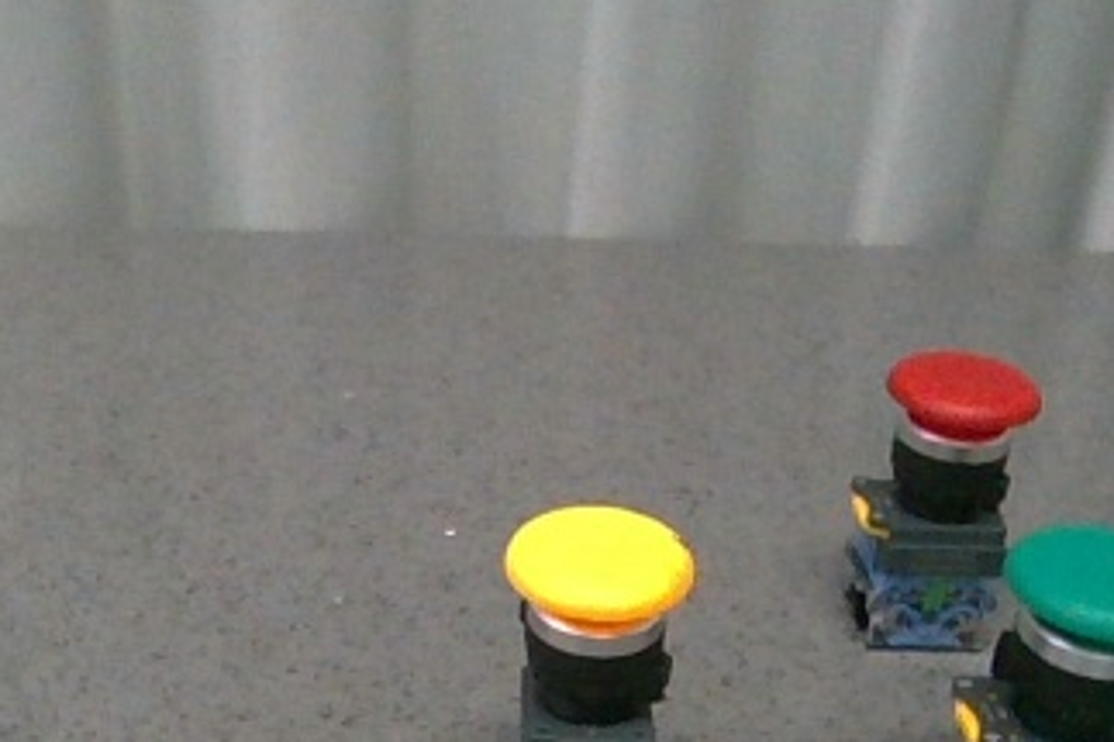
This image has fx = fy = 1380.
Relative to the yellow cap located at (x=601, y=567), is the green button located at (x=1105, y=584) on the left or the right in the image?
A) left B) right
B) right

in the image, relative to the red button located at (x=960, y=395), is the yellow cap located at (x=601, y=567) left or right?
A) left B) right
A) left

At a 0.79 inches opening, is the yellow cap located at (x=601, y=567) too wide for the gripper fingers?
A) Yes B) No
A) Yes

To get the yellow cap located at (x=601, y=567) to the red button located at (x=960, y=395), which way does it have to go in the frame: down or up?
A) down B) up
B) up

